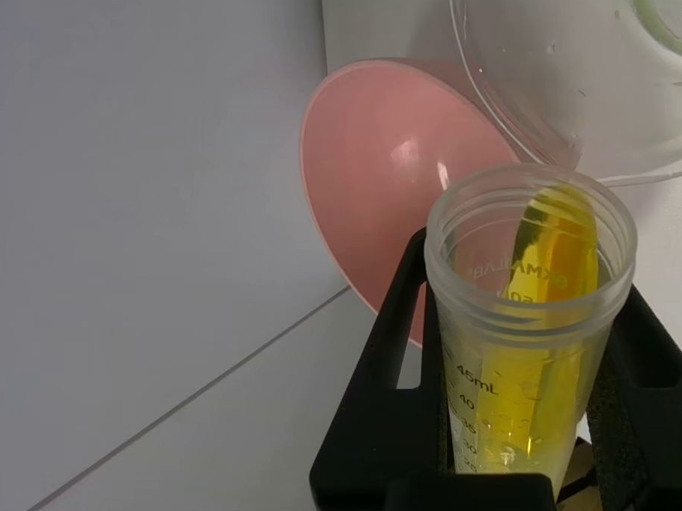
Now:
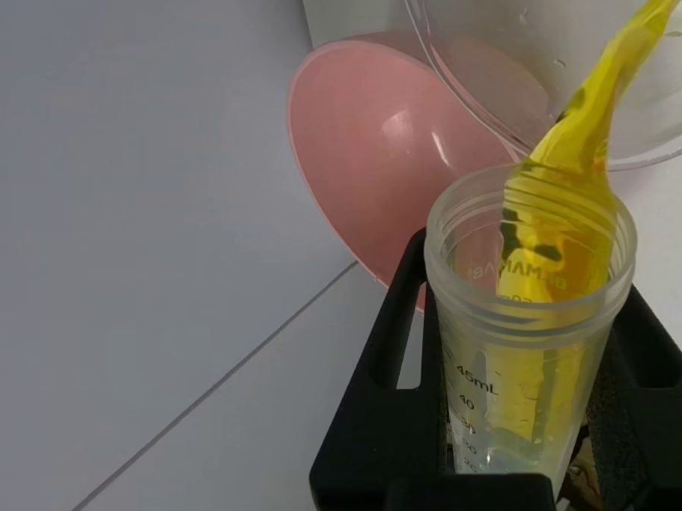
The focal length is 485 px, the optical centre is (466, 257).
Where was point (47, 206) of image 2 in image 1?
[43, 192]
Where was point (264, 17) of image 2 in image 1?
[287, 42]
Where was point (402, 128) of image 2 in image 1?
[409, 158]
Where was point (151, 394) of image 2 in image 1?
[110, 408]
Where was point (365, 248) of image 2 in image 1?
[359, 272]
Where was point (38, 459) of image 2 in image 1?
out of view
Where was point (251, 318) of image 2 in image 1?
[227, 338]
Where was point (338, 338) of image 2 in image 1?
[311, 371]
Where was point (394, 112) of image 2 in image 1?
[404, 140]
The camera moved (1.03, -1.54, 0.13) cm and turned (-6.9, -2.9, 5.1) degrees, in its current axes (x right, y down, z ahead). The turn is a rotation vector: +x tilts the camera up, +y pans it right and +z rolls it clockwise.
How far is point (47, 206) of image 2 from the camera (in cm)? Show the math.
In image 1: (43, 192)
Lens distortion: small
Corrected for the turn = (43, 192) rotated by (6.9, 2.9, -5.1) degrees = (71, 172)
Shift in y = 172 − 206 = -34 px
Pixels from centre = 172 − 257 = -85 px
Depth = (focal length × move down − pixels from centre × move ahead) ÷ shift = (485 × (-1.54) − (-85) × 0.13) ÷ (-34) = (-746.9 − (-11.05)) ÷ (-34) = -735.85 ÷ (-34) = 21.6 cm
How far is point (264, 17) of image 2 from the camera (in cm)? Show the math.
In image 1: (287, 42)
Lens distortion: small
Corrected for the turn = (287, 42) rotated by (6.9, 2.9, -5.1) degrees = (283, -10)
Shift in y = -10 − 17 = -27 px
Pixels from centre = -10 − 257 = -267 px
Depth = (focal length × move down − pixels from centre × move ahead) ÷ shift = (485 × (-1.54) − (-267) × 0.13) ÷ (-27) = (-746.9 − (-34.71)) ÷ (-27) = -712.19 ÷ (-27) = 26.4 cm
